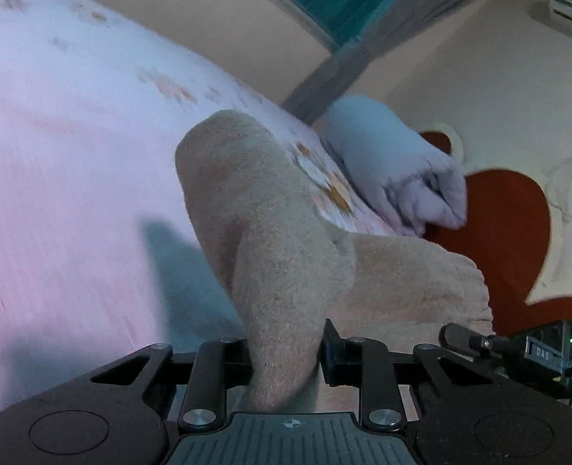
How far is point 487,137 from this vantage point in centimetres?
127.5

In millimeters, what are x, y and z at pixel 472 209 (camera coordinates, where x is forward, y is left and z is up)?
(1194, -791, 111)

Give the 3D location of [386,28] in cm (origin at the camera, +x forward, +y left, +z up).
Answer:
(145.5, -54.9, 115.4)

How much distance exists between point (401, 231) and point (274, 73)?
3.630ft

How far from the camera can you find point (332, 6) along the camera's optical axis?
147.4cm

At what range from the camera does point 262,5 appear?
1312 mm

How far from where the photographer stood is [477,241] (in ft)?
3.741

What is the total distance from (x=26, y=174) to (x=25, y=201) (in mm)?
33

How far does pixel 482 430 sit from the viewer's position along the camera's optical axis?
0.154ft

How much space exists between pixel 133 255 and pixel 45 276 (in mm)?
79

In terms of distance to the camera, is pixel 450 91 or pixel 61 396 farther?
pixel 450 91

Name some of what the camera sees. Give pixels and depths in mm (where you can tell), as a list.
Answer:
- bed sheet (60, 135): 254 mm
- pale pillow (394, 165): 934 mm
- pants (267, 228)

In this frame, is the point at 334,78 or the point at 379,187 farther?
the point at 334,78

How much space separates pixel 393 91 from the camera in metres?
1.852

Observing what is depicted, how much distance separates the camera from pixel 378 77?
1767 mm

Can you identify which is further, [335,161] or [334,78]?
[334,78]

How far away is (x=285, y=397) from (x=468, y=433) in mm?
76

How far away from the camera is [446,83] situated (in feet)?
5.091
